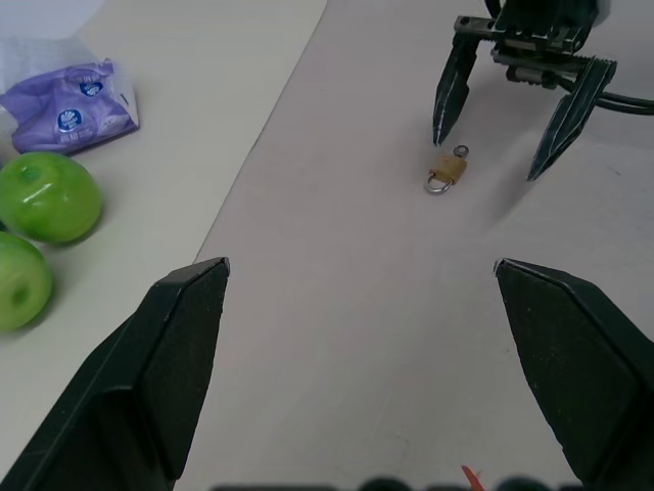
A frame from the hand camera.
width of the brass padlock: 20 millimeters
